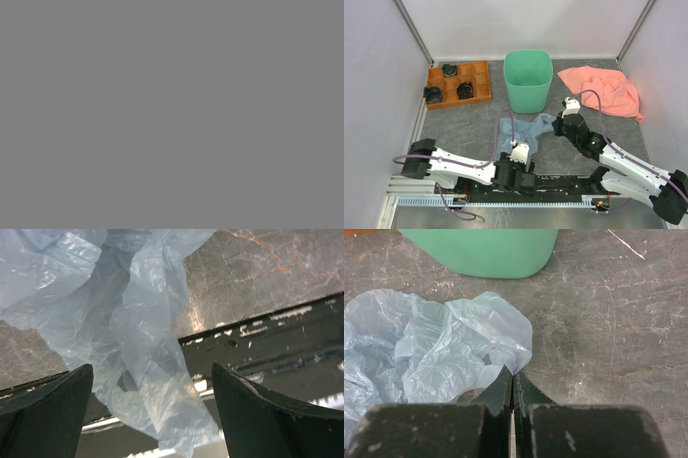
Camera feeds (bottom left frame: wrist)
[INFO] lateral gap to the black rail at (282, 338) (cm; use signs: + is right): 15
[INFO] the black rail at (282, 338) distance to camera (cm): 23
